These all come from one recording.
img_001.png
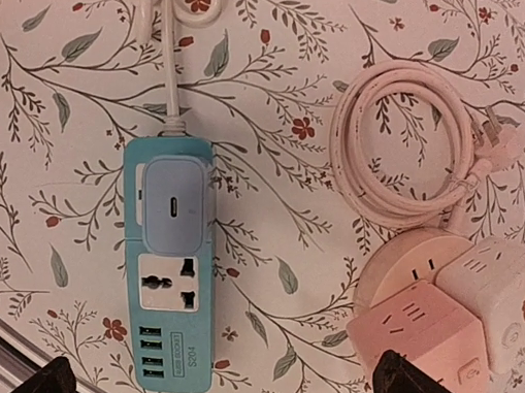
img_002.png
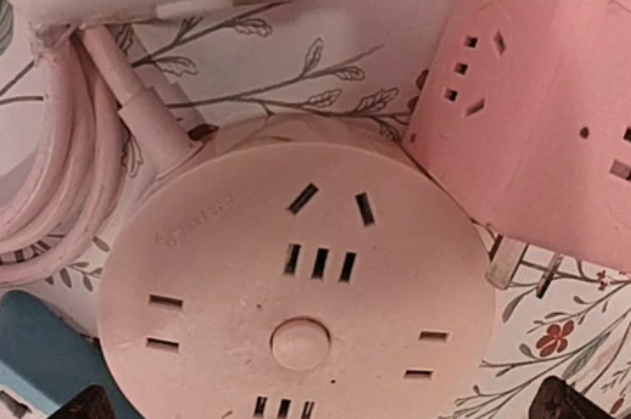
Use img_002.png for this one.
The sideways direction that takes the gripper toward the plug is right.
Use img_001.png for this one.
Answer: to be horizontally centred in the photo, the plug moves left.
